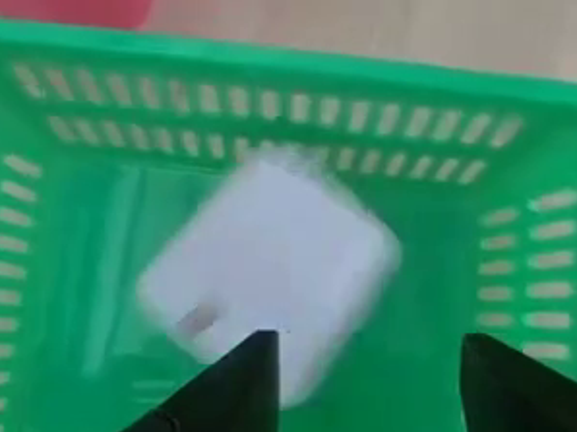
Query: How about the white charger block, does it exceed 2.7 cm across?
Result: Yes
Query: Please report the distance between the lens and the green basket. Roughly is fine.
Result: 16 cm
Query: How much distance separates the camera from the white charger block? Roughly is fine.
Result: 15 cm
